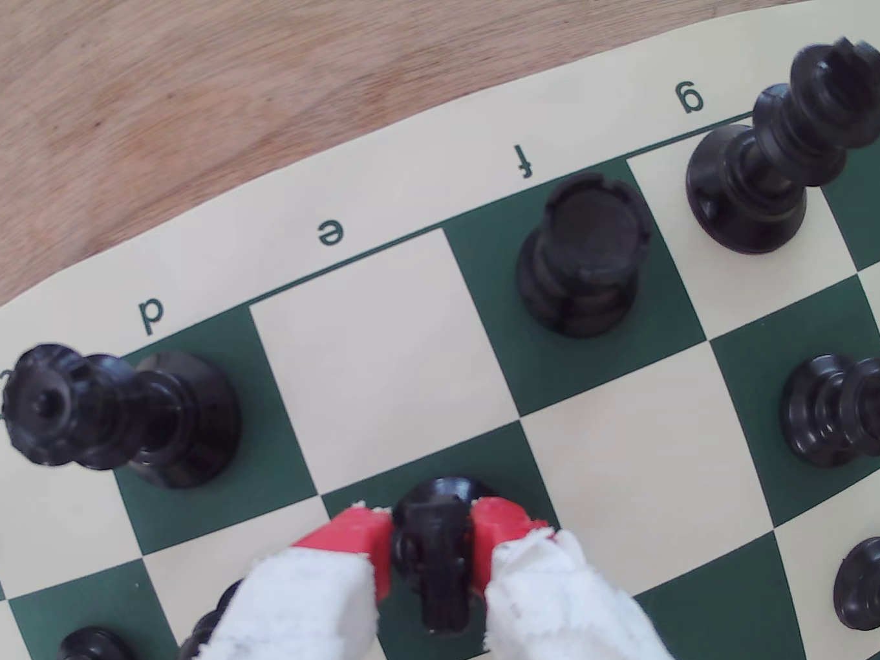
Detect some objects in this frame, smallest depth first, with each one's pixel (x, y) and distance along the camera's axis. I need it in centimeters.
- black pawn chess piece: [577, 274]; 10.6 cm
- black pawn chess piece: [174, 418]; 12.8 cm

